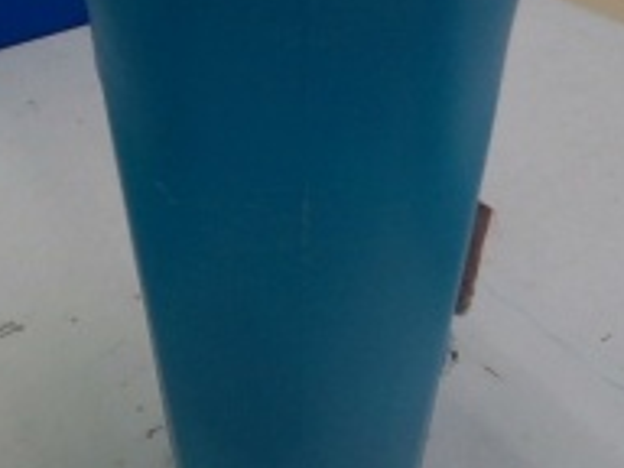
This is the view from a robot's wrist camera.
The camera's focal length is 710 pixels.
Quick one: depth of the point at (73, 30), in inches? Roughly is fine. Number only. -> 15
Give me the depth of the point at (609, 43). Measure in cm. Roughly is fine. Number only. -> 37
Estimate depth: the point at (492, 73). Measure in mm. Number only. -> 70
